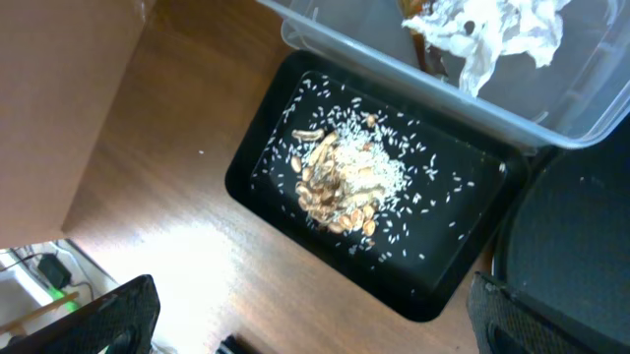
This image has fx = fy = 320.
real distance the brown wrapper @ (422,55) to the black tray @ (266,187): 23.4 centimetres.
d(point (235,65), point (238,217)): 20.3 centimetres.
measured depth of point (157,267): 46.5 centimetres.
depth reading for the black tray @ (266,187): 40.3 centimetres.
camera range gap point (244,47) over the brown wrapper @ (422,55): 9.1 centimetres.
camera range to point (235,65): 42.7 centimetres.
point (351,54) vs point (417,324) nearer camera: Point (351,54).
